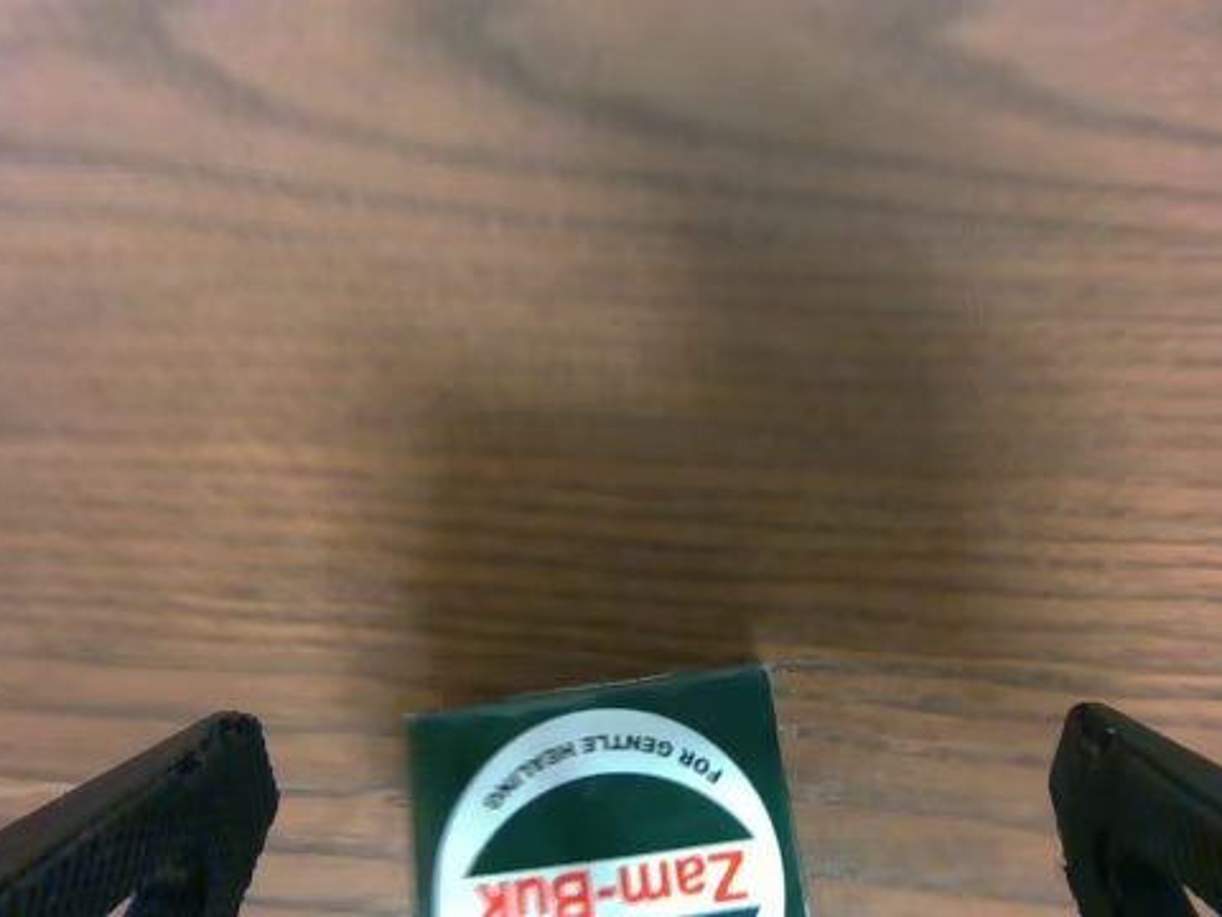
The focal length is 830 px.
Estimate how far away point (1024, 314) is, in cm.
18.4
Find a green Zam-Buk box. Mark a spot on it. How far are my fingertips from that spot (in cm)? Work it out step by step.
Where the fingertips would meet: pixel (634, 753), depth ≈ 9.5 cm
Green Zam-Buk box: pixel (599, 803), depth ≈ 13.4 cm
Forward = object depth − fingertip depth = 13.4 − 9.5 = 3.9 cm
Right of the fingertips ≈ -0.6 cm
Down from the fingertips ≈ 2.2 cm
Total distance = √(forward² + right² + down²) = √(3.9² + (-0.6)² + 2.2²) = 4.5 cm
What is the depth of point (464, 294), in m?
0.188
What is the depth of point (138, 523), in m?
0.176
